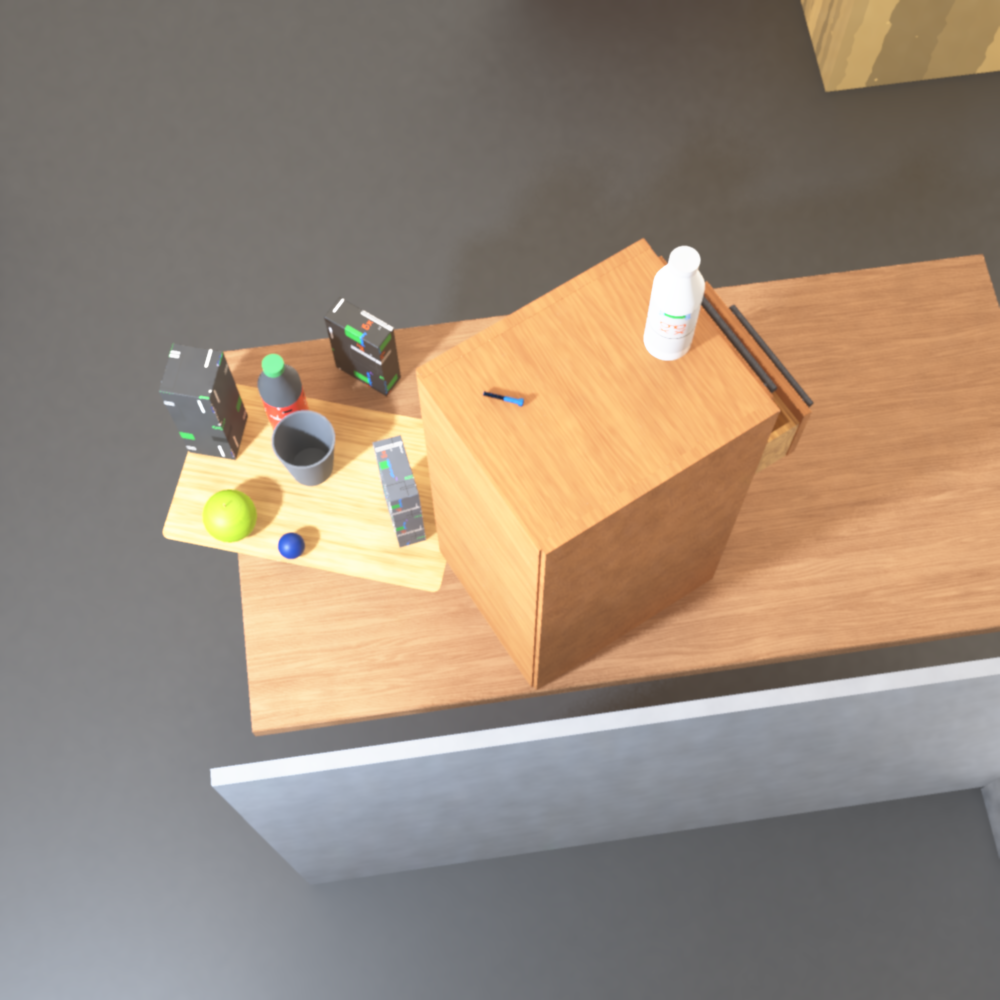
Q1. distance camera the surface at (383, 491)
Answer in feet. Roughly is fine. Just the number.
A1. 7

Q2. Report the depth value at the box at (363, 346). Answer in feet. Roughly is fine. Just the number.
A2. 7

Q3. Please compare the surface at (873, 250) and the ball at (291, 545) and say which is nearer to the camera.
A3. ball at (291, 545)

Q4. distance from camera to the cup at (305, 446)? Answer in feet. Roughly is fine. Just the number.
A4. 7

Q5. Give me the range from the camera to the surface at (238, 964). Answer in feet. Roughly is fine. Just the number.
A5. 8

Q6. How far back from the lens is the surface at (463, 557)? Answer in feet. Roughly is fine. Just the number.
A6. 6

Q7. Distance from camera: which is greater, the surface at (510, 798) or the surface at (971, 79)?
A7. surface at (971, 79)

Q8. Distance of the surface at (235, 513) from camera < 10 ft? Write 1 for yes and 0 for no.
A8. 1

